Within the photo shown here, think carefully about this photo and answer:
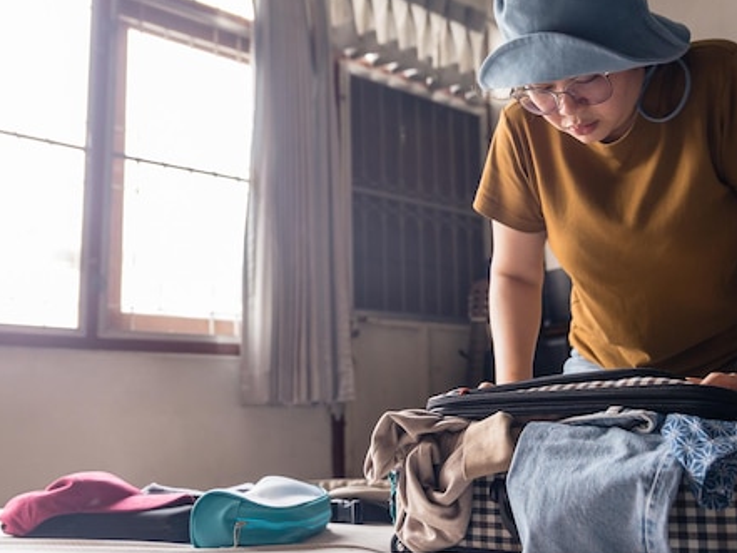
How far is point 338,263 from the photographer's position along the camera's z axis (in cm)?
379

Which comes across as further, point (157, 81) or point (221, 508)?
point (157, 81)

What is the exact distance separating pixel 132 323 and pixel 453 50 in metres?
2.17

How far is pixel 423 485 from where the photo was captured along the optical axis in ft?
3.52

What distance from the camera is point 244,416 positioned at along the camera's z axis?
11.8 feet

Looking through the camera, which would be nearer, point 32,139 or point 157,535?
point 157,535

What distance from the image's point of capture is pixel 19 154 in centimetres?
323

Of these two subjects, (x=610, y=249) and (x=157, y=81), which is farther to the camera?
(x=157, y=81)

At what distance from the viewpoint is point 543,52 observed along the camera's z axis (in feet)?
3.76

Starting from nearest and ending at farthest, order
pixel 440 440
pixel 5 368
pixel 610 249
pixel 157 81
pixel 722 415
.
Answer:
pixel 722 415
pixel 440 440
pixel 610 249
pixel 5 368
pixel 157 81

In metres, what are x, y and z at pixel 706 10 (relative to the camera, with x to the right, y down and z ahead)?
(1.43, -1.13, 3.71)

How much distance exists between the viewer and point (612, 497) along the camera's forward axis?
0.87m

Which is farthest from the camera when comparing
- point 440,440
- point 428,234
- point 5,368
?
point 428,234

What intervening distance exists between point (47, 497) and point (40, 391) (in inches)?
70.6

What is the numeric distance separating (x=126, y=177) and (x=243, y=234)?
1.66 feet

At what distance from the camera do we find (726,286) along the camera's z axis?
124 centimetres

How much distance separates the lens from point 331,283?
149 inches

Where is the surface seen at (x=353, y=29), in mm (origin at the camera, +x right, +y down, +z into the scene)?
(-67, -1125, 4041)

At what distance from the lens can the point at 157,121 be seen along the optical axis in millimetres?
3606

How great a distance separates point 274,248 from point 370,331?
2.32ft

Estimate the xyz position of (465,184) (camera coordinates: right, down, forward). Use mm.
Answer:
(500, -473, 4542)

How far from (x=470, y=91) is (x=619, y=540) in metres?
3.91

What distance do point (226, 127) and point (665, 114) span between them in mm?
2821
